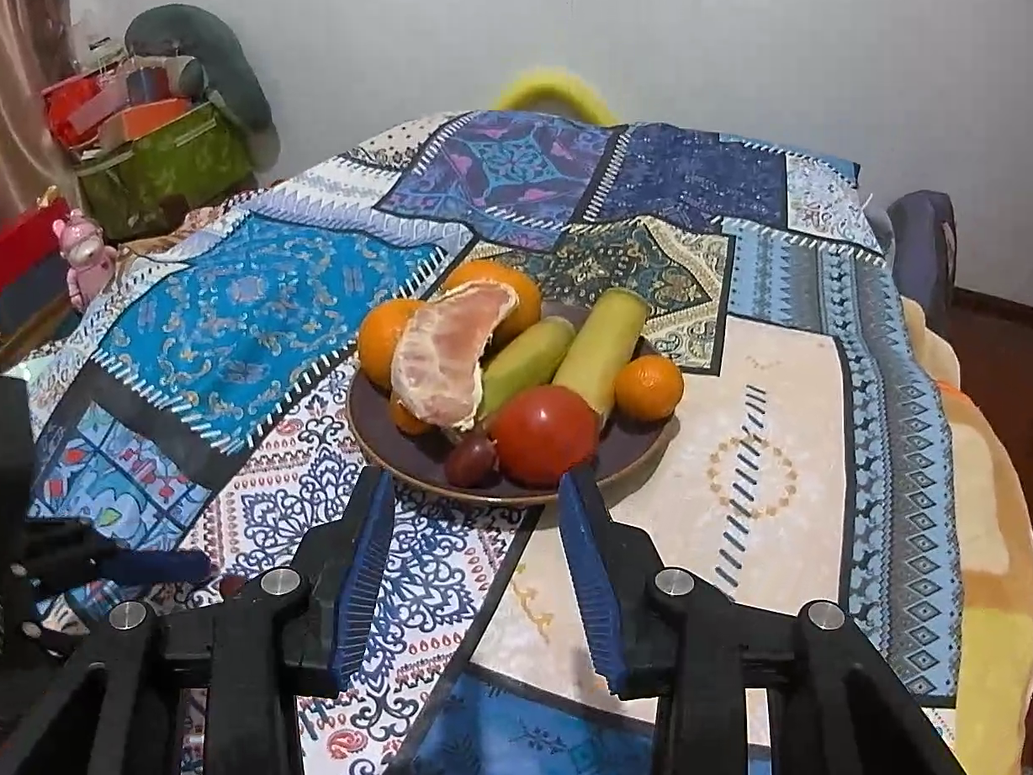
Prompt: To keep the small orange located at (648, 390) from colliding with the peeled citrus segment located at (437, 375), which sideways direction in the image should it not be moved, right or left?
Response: Left

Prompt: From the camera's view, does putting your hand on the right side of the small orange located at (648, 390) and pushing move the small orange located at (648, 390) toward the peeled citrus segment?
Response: Yes

